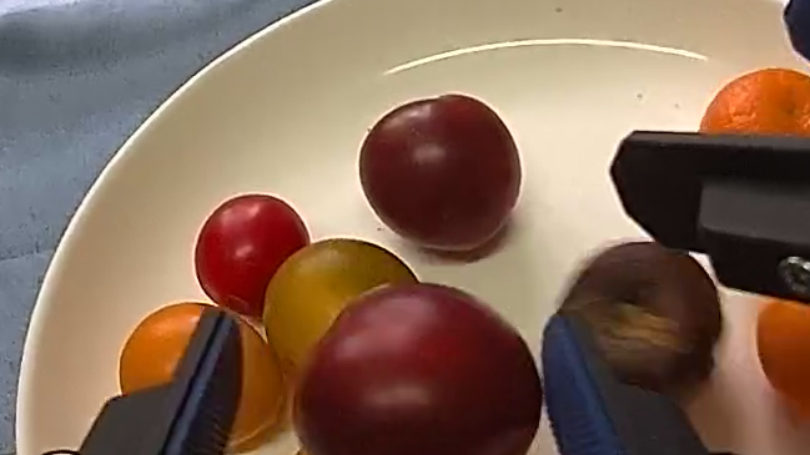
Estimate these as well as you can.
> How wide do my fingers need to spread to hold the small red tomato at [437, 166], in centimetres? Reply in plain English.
The breadth of the small red tomato at [437, 166] is about 4.2 centimetres.
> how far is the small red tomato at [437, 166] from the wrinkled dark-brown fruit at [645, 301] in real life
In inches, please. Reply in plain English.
In the real scene, the wrinkled dark-brown fruit at [645, 301] and the small red tomato at [437, 166] are separated by 2.6 inches, point to point.
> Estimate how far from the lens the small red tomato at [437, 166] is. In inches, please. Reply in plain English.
The depth of the small red tomato at [437, 166] is 7.4 inches.
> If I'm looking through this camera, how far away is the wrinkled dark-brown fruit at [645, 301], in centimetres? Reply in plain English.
The wrinkled dark-brown fruit at [645, 301] sits 14.0 centimetres from the camera.
